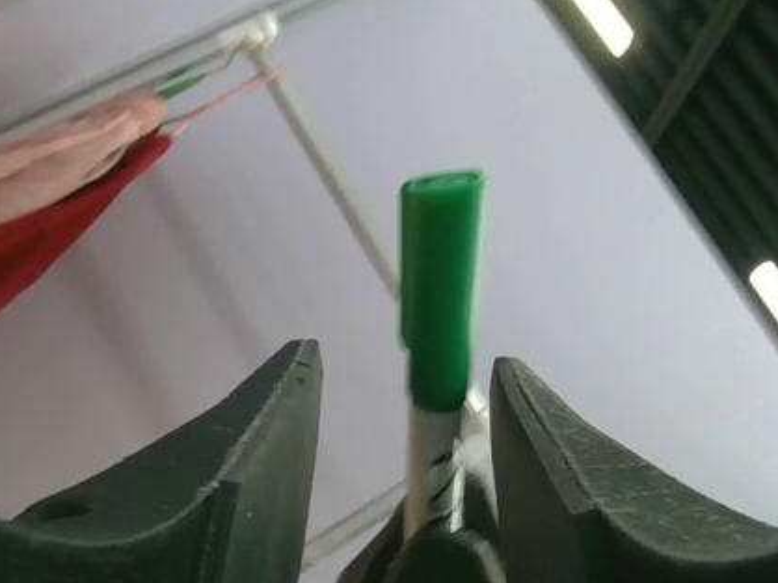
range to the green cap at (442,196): 4.5 inches
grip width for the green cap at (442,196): 0.4 inches
